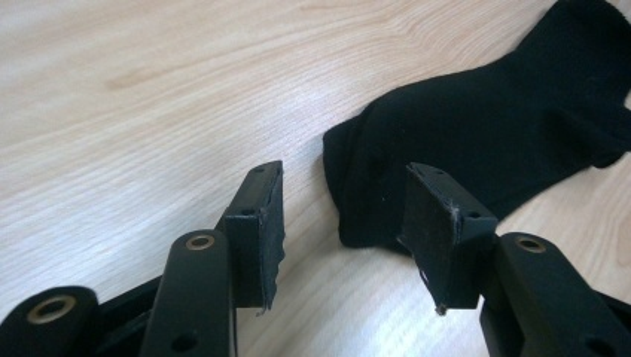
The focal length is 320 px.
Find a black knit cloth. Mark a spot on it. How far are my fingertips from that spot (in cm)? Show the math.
Where the fingertips would meet: pixel (343, 200), depth: about 11.4 cm
Black knit cloth: pixel (520, 121), depth: about 19.0 cm
Forward = object depth - fingertip depth = 19.0 - 11.4 = 7.6 cm
Right of the fingertips: about 11.2 cm
Down from the fingertips: about -4.2 cm
Distance = sqrt(forward^2 + right^2 + down^2) = sqrt(7.6^2 + 11.2^2 + (-4.2)^2) = 14.2 cm
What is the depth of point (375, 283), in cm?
13.9
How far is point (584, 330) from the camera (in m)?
0.048
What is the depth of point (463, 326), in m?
0.140
